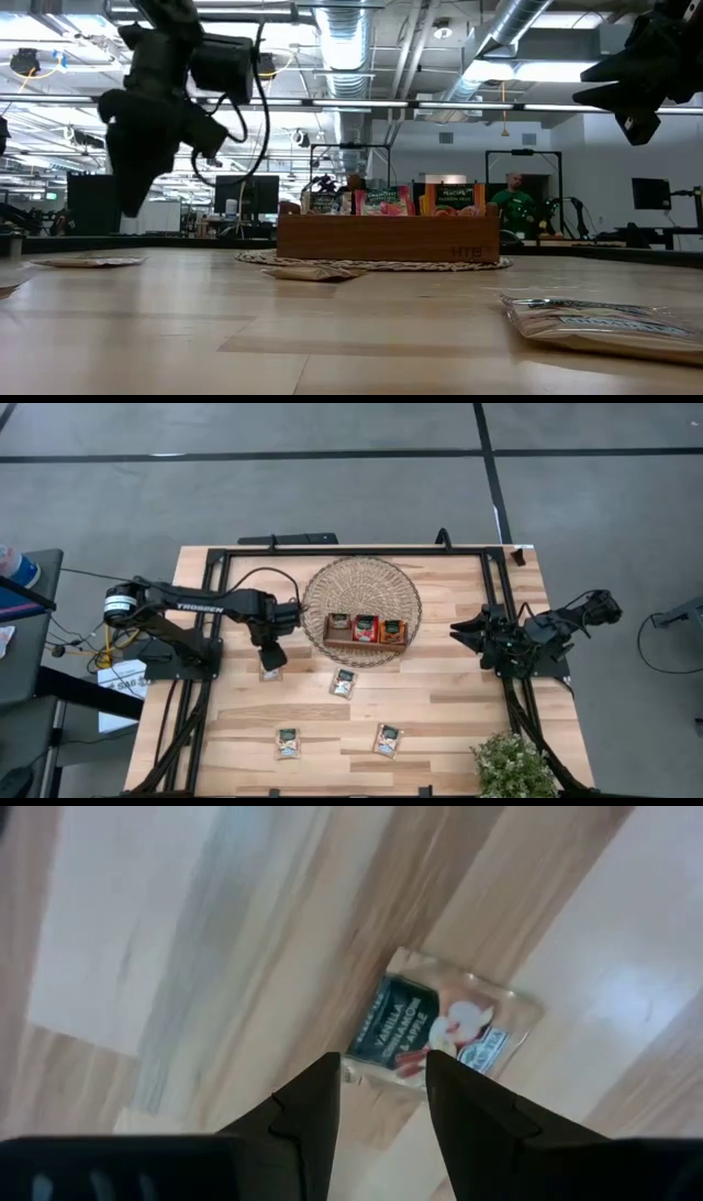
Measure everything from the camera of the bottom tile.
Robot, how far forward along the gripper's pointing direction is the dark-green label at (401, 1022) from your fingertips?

About 46 millimeters along the axis.

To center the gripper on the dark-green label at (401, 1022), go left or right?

Easy: right.

